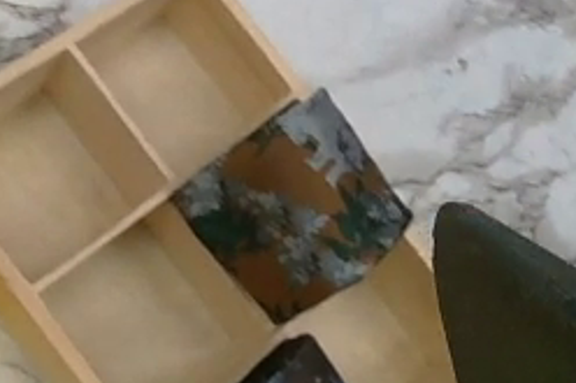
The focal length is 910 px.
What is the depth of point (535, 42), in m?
0.546
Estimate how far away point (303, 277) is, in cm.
35.3
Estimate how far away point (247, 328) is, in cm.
39.5
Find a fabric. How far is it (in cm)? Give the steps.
Location: (296, 212)
Edge pixels: (244, 139), (351, 285)
Size in the image = √((351 − 244)² + (285 − 139)²) = 181 px
Actual size ≈ 6.9 cm
Distance from the camera = focal length × actual size ÷ size in the image = 910 × 6.9 ÷ 181 = 34.7 cm
